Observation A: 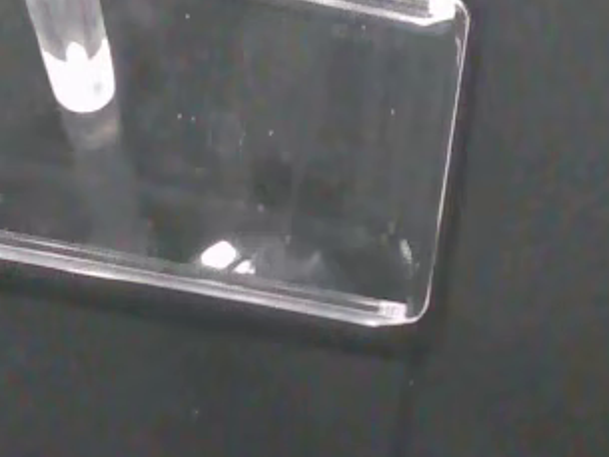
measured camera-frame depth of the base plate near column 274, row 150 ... 33.1 centimeters
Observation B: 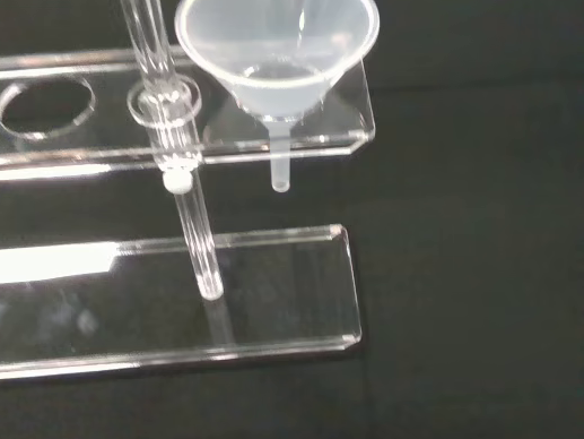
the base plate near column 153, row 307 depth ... 47.3 centimeters
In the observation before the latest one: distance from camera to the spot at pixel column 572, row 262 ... 32.9 centimeters
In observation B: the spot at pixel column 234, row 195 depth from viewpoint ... 53.7 centimeters
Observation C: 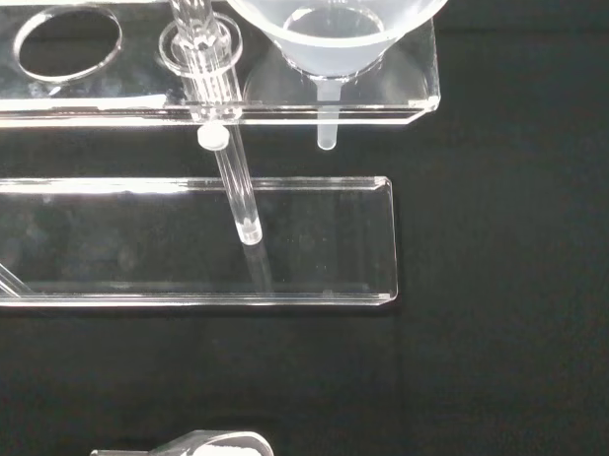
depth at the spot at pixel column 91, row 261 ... 41.3 centimeters
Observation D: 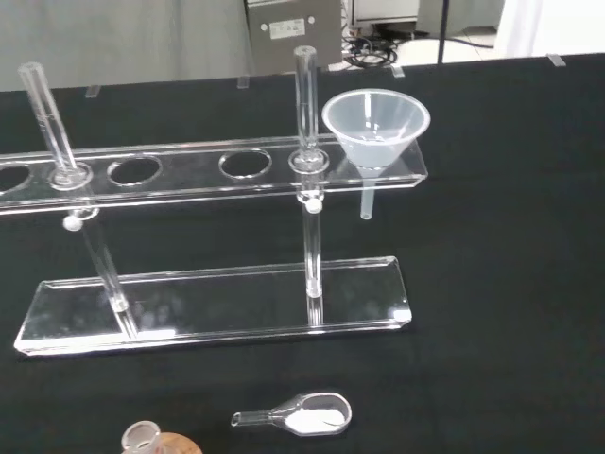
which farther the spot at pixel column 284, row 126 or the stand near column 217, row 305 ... the spot at pixel column 284, row 126
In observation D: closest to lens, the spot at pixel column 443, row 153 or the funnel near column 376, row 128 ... the funnel near column 376, row 128
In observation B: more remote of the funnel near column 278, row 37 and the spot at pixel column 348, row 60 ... the funnel near column 278, row 37
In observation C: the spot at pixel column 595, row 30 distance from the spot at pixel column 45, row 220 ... 46.3 centimeters
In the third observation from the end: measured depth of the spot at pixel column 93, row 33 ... 67.1 centimeters
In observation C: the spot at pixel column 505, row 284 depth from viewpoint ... 39.7 centimeters
